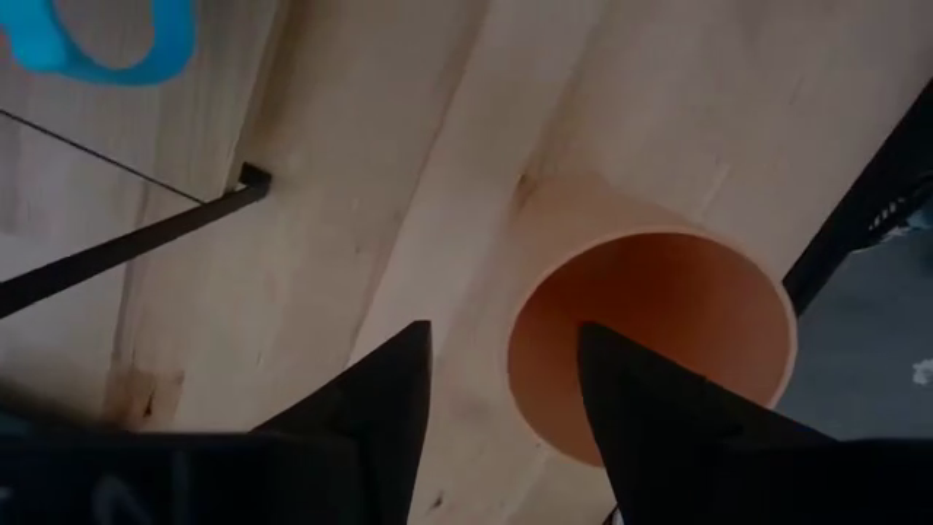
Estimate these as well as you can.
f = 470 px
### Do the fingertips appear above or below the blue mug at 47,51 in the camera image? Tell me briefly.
The fingertips appear below the blue mug at 47,51 in the camera image.

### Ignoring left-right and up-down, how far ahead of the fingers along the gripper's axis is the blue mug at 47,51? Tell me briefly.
3.5 cm along the approach axis.

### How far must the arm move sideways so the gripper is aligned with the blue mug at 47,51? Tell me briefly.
For the blue mug at 47,51: 11.9 cm left.

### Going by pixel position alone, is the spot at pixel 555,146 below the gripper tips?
No.

